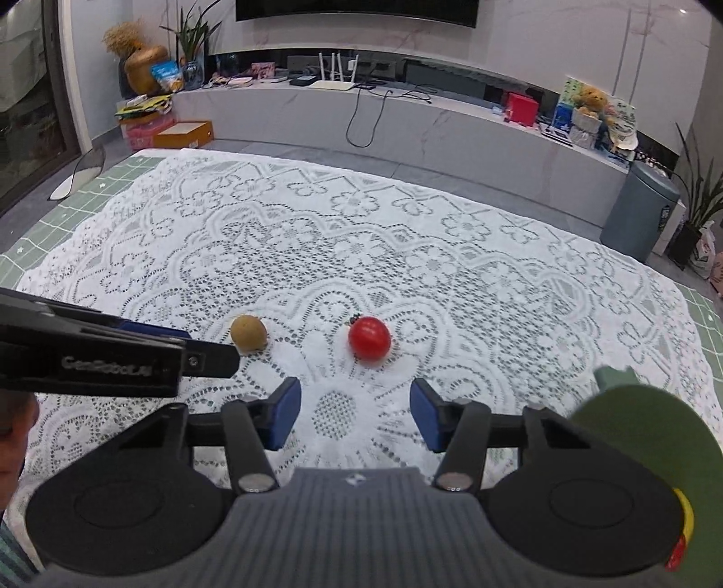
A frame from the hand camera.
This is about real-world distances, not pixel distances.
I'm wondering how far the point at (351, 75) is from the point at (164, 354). 170.0 cm
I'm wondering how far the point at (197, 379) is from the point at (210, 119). 188.0 cm
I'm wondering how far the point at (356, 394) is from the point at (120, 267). 29.4 cm
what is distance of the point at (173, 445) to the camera 6.3 cm
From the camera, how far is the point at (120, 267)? 31.1 cm
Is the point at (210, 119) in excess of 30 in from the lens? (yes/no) yes
